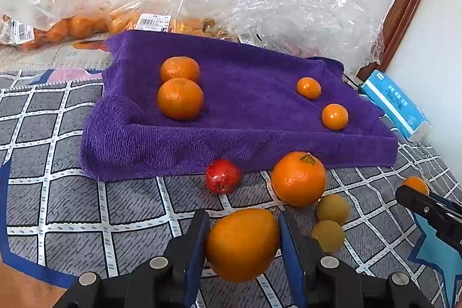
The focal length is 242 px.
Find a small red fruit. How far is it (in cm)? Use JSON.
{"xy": [222, 175], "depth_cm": 16.0}
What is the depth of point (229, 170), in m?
0.163
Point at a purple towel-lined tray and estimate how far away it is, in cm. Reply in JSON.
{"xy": [169, 150], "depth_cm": 14.9}
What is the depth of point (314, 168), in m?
0.172
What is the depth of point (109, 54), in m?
0.267
